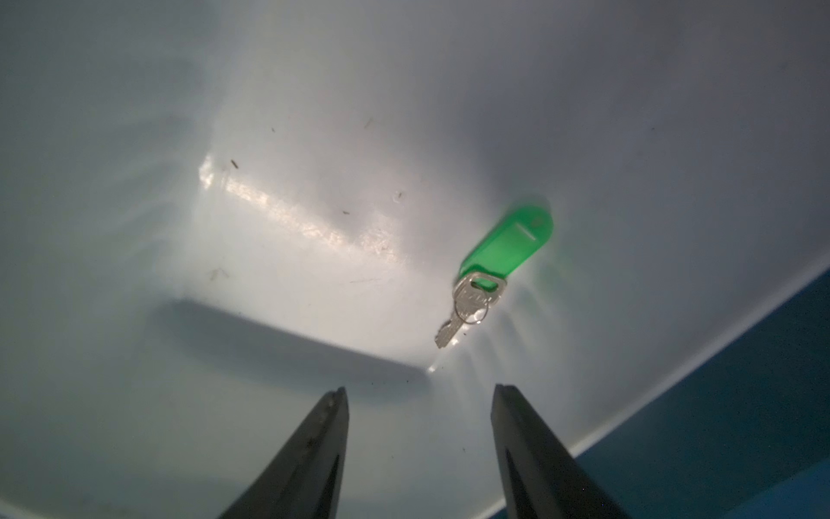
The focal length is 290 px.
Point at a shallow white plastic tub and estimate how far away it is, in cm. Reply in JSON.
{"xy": [209, 289], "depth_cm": 12.4}
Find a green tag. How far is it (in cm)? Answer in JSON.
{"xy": [523, 231], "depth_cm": 12.5}
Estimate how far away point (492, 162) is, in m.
0.11
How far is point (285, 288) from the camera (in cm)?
12.8
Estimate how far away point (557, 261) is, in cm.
13.2
